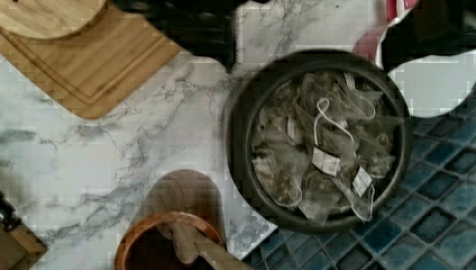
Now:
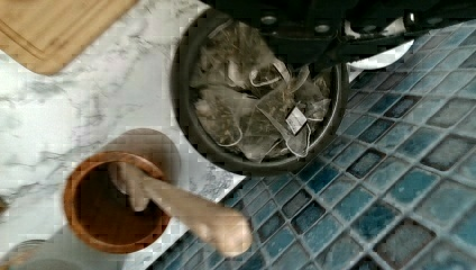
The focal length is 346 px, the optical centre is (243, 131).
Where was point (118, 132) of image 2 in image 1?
[160, 173]
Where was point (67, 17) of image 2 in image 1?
[115, 62]
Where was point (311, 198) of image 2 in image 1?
[372, 258]
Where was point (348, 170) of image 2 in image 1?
[413, 230]
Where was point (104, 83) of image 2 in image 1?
[149, 126]
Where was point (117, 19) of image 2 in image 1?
[164, 64]
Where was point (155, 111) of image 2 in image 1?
[198, 153]
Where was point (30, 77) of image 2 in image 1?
[75, 121]
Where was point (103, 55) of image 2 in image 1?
[149, 99]
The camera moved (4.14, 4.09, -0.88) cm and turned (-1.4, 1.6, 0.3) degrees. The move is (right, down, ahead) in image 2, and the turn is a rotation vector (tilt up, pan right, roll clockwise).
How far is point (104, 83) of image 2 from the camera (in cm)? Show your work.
Same point in image 1: (149, 126)
Lens distortion: small
With the camera's turn undone = (149, 126) rotated by (1.4, -1.6, -0.3) degrees = (138, 118)
Shift in y = 118 - 83 = 35 px
Pixels from centre = 118 - 131 = -13 px
Depth = (focal length * move down - pixels from centre * move ahead) / shift = (346 * 4.09 - (-13) * (-0.88)) / 35 = (1415.14 - 11.44) / 35 = 1403.7 / 35 = 40.1 cm
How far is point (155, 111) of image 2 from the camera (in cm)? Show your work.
Same point in image 1: (198, 153)
Lens distortion: small
With the camera's turn undone = (198, 153) rotated by (1.4, -1.6, -0.3) degrees = (188, 145)
Shift in y = 145 - 111 = 34 px
Pixels from centre = 145 - 131 = 14 px
Depth = (focal length * move down - pixels from centre * move ahead) / shift = (346 * 4.09 - 14 * (-0.88)) / 34 = (1415.14 - (-12.32)) / 34 = 1427.46 / 34 = 42.0 cm
